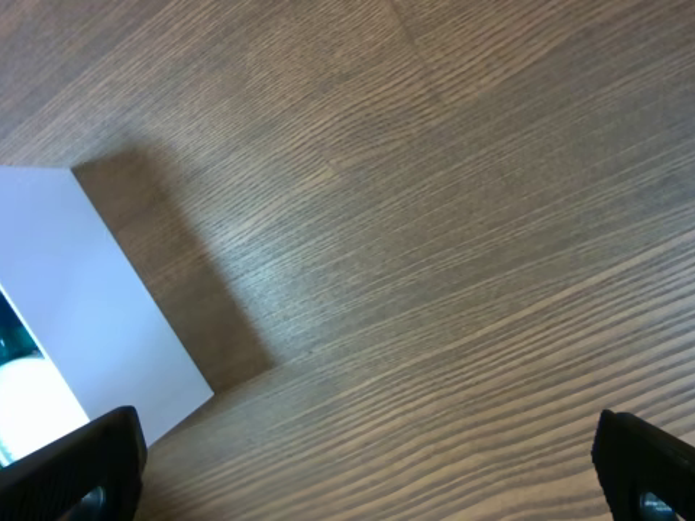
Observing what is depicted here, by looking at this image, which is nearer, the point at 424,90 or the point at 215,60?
the point at 424,90

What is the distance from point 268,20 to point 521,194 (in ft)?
0.602

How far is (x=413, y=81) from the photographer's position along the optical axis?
268mm

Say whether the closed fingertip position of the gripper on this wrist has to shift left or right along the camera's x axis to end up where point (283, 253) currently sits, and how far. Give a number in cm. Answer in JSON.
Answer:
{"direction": "left", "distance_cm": 4.7}

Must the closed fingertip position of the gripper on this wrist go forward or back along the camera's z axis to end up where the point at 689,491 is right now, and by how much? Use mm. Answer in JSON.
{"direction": "back", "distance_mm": 30}

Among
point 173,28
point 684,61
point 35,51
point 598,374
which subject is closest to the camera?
point 684,61

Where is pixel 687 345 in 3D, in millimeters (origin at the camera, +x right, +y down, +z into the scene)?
(189, 47, 247)

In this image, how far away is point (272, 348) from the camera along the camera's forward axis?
1.045 feet

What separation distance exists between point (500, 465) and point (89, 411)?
240mm

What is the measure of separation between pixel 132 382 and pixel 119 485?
224mm

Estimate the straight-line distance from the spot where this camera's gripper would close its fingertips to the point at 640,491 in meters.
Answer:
0.048

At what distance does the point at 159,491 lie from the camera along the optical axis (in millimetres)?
364

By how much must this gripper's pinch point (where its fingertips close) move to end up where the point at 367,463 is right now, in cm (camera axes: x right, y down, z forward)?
(0.7, 10.1, 21.8)

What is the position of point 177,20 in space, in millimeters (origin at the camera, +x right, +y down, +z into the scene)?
(-107, -152, 303)

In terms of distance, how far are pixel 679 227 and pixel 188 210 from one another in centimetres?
29.6

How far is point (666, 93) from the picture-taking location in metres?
0.232

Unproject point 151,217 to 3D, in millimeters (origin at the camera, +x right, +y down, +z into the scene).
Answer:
(-133, -29, 329)

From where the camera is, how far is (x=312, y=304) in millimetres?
306

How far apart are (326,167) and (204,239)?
0.320ft

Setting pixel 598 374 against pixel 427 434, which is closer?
pixel 598 374

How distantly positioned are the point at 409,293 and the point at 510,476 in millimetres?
132

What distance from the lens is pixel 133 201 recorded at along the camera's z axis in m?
0.331

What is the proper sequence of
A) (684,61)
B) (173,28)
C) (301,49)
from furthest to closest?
(173,28), (301,49), (684,61)

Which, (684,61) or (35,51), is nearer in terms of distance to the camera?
(684,61)

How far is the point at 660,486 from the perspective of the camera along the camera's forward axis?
0.072 meters

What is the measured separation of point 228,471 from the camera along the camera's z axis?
13.55 inches

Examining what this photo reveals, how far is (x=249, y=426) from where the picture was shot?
333 mm
